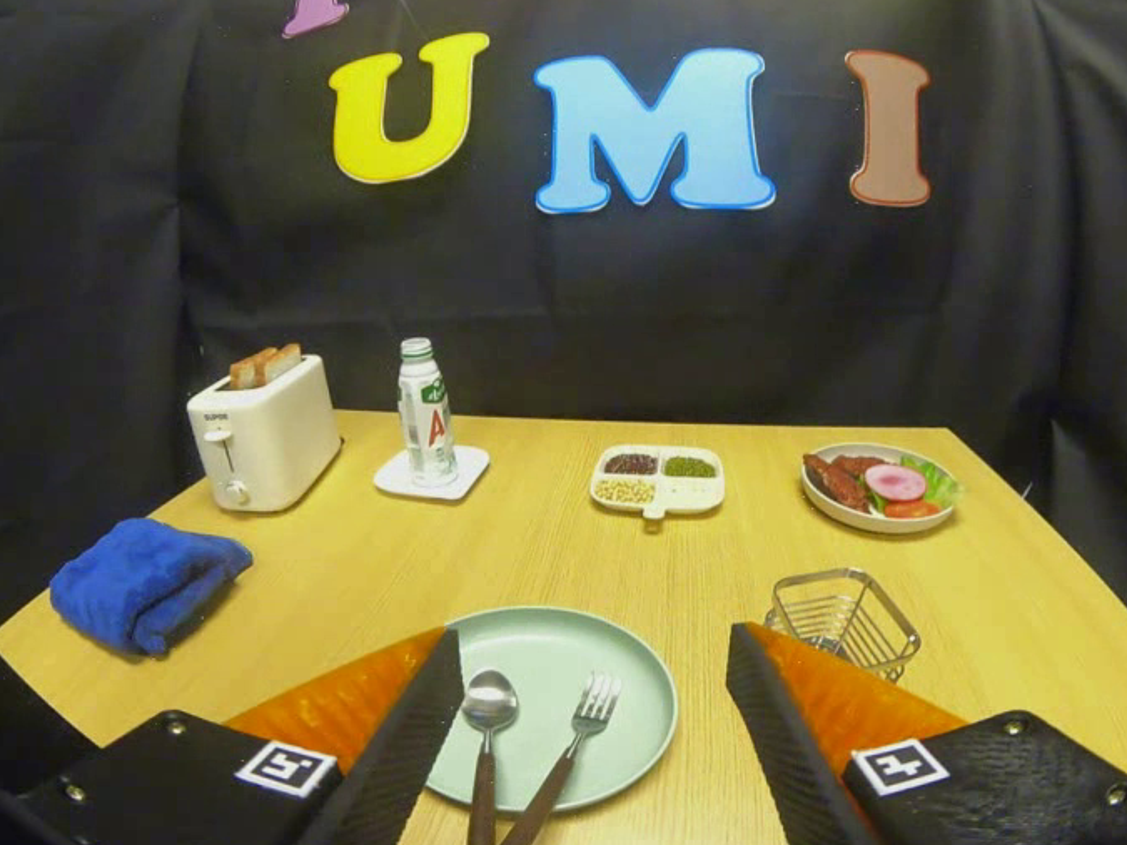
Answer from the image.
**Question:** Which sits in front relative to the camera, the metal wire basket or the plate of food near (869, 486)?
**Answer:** The metal wire basket

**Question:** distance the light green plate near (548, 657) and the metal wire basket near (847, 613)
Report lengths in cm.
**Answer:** About 25.2 centimeters

